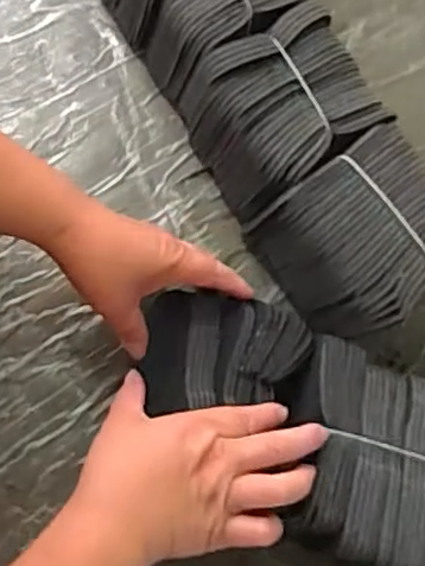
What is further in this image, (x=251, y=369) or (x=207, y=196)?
(x=207, y=196)

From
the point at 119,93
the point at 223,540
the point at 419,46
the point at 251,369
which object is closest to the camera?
the point at 223,540

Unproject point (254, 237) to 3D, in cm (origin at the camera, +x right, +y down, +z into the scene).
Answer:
(3.3, -3.7, 59.7)

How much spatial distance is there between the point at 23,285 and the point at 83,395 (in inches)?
3.89

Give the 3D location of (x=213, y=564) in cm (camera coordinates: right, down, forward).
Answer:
(-0.2, 21.0, 58.4)

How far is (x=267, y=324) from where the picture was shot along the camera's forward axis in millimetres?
541

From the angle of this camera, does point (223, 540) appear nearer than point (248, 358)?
Yes

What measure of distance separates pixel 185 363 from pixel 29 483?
15.6 centimetres

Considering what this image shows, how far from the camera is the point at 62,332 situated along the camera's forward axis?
574 millimetres

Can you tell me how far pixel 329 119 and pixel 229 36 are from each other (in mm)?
99

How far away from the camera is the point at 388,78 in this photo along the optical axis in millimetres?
661

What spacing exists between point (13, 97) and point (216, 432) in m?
0.324

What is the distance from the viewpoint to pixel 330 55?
57.6 centimetres

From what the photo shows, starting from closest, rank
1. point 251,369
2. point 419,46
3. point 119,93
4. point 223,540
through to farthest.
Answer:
point 223,540 → point 251,369 → point 119,93 → point 419,46

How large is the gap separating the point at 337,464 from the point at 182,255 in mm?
169

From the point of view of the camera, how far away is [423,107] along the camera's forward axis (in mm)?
659

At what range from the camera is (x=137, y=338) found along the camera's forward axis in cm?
52.0

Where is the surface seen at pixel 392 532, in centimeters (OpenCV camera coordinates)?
(11.1, 15.6, 50.3)

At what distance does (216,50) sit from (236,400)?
0.836 ft

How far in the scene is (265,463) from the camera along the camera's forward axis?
18.65 inches

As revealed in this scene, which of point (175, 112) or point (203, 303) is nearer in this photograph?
point (203, 303)

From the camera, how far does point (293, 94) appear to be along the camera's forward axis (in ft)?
1.812

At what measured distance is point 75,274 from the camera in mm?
472
